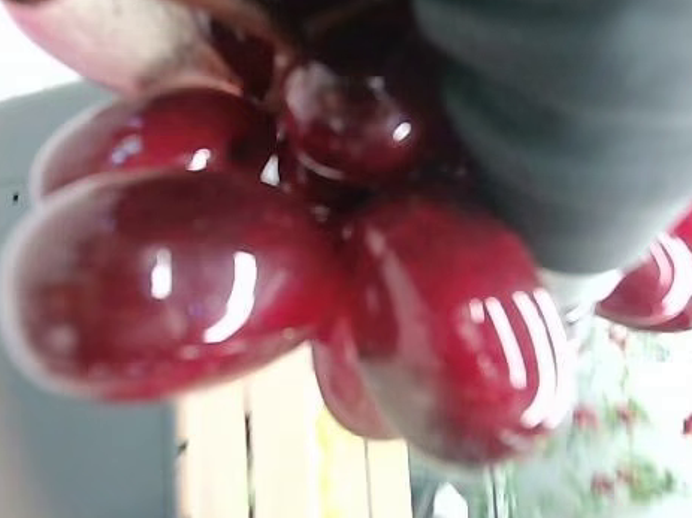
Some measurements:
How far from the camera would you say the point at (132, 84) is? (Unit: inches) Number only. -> 3.2
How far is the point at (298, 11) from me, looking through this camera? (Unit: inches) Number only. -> 2.6
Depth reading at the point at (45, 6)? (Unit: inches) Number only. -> 2.8
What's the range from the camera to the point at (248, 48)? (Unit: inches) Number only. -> 2.9
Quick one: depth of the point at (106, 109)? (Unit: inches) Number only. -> 3.0
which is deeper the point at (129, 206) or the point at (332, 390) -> point at (332, 390)
